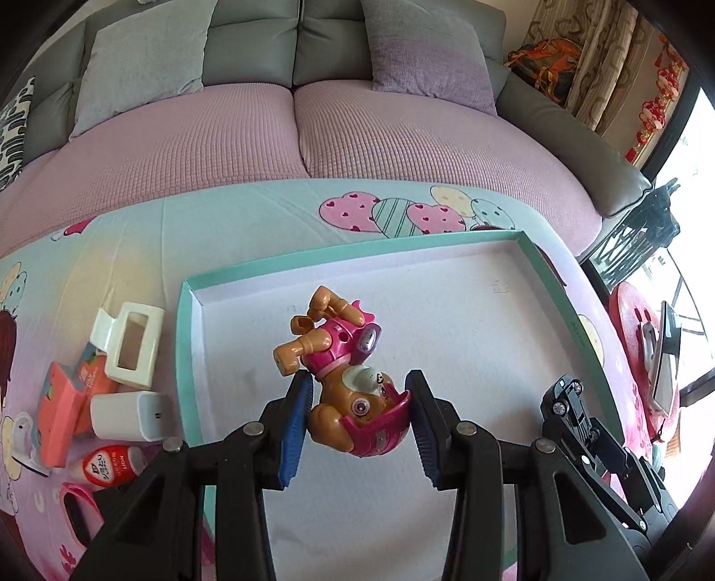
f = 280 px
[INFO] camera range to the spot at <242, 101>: 40 cm
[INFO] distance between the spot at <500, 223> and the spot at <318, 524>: 33 cm
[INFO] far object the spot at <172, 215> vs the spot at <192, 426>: The spot at <172, 215>
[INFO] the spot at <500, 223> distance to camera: 28 cm
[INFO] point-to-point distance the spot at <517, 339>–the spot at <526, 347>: 1 cm
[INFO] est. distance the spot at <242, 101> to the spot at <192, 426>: 58 cm
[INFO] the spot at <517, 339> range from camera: 20 cm
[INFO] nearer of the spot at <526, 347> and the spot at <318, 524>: The spot at <318, 524>
